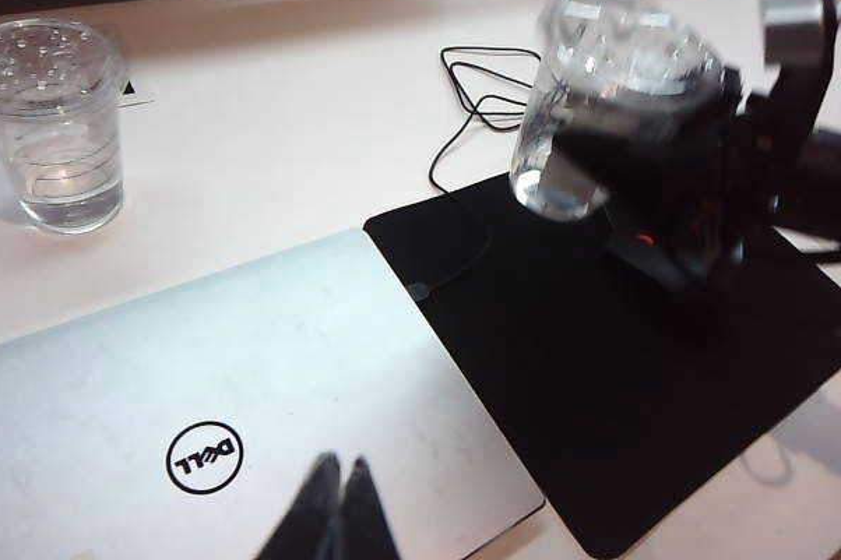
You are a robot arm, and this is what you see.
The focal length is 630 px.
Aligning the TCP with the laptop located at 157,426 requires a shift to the left.
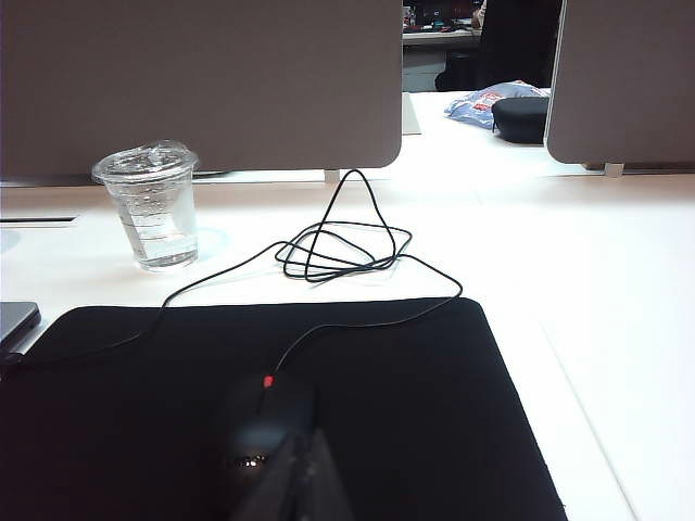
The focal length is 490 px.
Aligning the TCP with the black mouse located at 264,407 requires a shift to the left.
